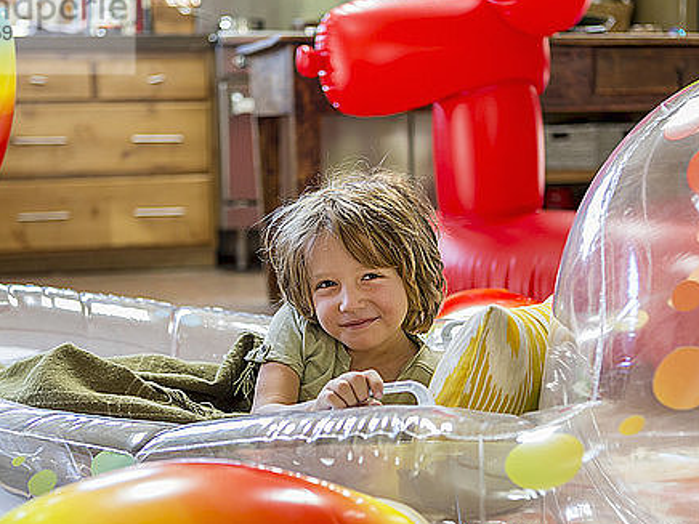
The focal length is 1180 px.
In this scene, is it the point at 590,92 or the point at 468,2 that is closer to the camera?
the point at 468,2

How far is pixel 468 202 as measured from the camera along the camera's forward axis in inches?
79.0

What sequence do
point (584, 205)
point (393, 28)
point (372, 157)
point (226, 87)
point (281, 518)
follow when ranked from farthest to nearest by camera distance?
point (226, 87) > point (372, 157) > point (393, 28) > point (584, 205) > point (281, 518)

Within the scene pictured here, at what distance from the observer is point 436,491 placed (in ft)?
2.89

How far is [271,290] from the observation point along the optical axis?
2.86 m

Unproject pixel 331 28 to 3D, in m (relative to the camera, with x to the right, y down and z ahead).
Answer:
(-0.03, -0.37, 1.85)

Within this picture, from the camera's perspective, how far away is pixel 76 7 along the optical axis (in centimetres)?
446

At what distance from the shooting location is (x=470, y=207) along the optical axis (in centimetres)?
201

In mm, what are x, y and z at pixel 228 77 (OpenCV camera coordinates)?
(-418, -637, 4097)

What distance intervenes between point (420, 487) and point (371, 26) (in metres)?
1.11

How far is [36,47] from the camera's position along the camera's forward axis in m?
4.06

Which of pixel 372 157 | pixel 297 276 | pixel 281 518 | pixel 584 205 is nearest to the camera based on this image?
pixel 281 518

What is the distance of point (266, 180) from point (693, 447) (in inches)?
94.7

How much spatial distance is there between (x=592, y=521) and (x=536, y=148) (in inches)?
47.7

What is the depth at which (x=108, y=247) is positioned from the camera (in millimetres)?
4196

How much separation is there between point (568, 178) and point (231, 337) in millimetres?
1665

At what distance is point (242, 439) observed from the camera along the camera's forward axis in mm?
913

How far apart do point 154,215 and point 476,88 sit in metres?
2.41

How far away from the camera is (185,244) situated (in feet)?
13.9

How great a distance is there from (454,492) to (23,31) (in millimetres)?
3646

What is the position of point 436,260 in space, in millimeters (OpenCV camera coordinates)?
(93, -2, 1260)

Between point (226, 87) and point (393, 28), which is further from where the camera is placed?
point (226, 87)

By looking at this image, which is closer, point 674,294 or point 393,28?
point 674,294
